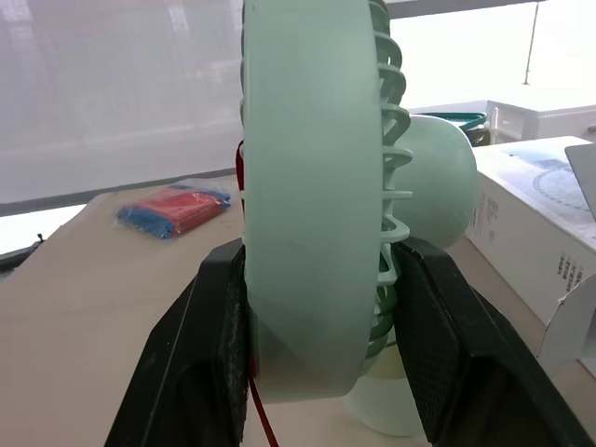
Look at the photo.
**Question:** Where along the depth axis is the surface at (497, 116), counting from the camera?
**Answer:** 579 millimetres, roughly.

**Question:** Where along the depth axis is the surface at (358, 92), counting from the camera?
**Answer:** 65 millimetres, roughly.

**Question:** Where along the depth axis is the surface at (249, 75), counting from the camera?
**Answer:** 65 millimetres, roughly.

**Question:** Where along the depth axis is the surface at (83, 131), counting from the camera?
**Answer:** 759 millimetres, roughly.

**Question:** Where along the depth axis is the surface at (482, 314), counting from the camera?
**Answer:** 61 millimetres, roughly.

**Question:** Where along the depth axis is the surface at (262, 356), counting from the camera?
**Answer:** 72 millimetres, roughly.

